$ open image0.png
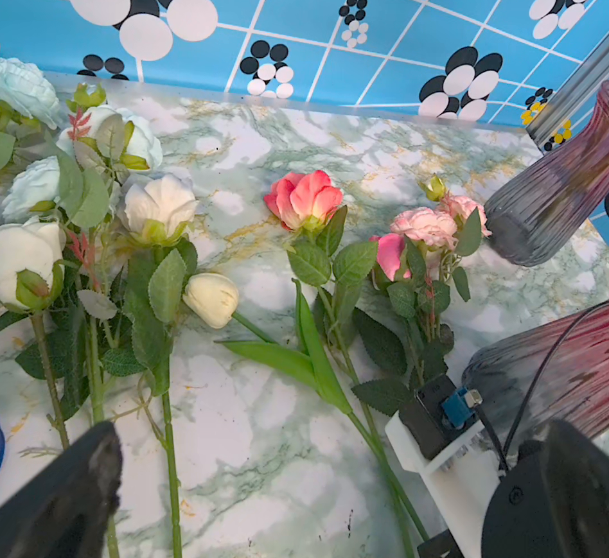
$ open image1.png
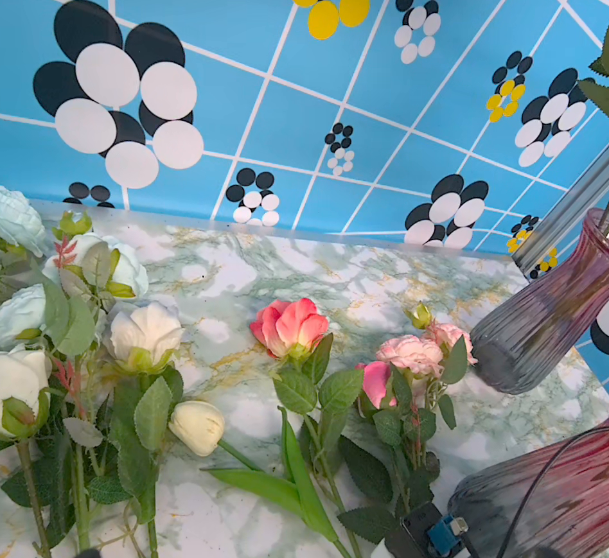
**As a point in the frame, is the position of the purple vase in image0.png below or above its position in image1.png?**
Above

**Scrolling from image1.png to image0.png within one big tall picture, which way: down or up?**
Down

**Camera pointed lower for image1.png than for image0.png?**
No

